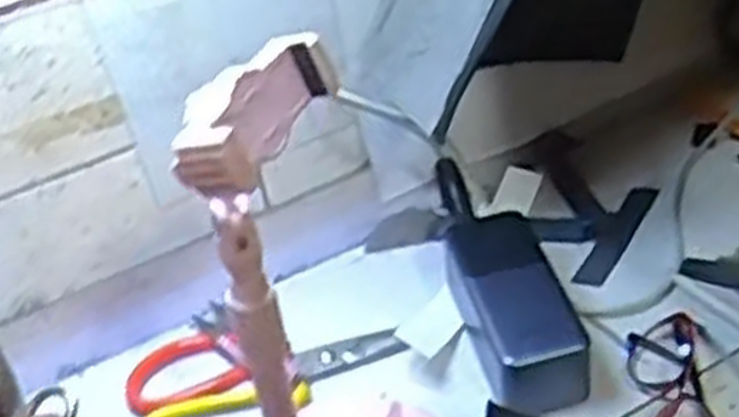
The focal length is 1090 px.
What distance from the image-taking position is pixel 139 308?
72.0 cm

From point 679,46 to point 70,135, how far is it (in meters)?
0.423

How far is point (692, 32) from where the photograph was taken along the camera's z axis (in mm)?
775

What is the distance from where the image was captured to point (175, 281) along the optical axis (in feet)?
2.368

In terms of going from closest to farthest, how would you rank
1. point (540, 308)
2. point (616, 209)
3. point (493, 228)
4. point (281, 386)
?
point (281, 386) → point (540, 308) → point (493, 228) → point (616, 209)

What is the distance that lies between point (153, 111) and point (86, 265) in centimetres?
11.0

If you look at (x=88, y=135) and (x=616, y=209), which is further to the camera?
(x=616, y=209)

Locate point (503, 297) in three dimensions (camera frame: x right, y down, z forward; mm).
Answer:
(76, 50, 614)

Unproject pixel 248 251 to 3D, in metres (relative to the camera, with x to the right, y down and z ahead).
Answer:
(-0.052, 0.019, 0.481)

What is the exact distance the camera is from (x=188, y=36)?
64.4 centimetres

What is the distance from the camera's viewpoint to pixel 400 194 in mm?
768

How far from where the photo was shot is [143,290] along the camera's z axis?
0.718 meters

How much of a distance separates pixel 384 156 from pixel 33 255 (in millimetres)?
234

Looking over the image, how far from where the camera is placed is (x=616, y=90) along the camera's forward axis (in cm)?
79.3

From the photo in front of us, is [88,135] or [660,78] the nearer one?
[88,135]

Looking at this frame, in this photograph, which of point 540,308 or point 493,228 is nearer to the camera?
point 540,308

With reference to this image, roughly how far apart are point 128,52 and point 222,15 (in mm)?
59

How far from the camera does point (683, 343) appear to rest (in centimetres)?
62.7

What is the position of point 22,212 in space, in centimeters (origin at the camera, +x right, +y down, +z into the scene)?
(-20.2, 0.3, 65.6)

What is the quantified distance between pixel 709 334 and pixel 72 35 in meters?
0.401

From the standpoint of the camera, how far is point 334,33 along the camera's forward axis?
675 millimetres

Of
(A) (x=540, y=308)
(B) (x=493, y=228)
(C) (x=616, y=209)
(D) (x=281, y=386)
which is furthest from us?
(C) (x=616, y=209)

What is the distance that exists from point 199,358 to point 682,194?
0.340m
